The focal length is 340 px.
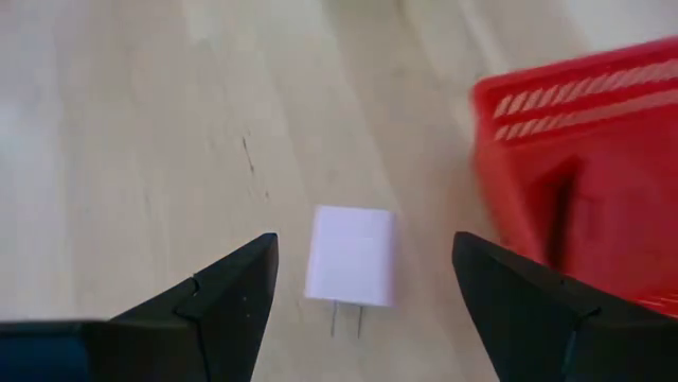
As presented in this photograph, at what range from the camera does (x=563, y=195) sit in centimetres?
16.3

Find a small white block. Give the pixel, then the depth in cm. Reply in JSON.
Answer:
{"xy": [352, 255], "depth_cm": 15.7}

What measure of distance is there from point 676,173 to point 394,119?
5.91 inches

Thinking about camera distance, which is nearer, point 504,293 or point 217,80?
point 504,293

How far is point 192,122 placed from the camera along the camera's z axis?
21.5cm

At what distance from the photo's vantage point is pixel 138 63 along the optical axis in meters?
0.232

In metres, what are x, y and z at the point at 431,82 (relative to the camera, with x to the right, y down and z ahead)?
(0.057, -0.065, 0.209)

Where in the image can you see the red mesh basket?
(593, 191)

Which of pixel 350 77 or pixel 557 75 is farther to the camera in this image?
pixel 350 77

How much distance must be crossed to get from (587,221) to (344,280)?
0.107m

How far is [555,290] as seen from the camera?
2.65 inches

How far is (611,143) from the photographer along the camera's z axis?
0.610 ft

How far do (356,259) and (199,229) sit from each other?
9.5 centimetres

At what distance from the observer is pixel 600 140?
18.7cm

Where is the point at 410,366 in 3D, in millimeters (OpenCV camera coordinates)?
(35, 86, 165)

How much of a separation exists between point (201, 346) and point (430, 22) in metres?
0.227

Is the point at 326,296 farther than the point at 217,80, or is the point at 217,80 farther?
the point at 217,80

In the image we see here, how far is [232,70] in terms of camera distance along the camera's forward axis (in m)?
0.223

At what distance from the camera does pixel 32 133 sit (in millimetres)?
222
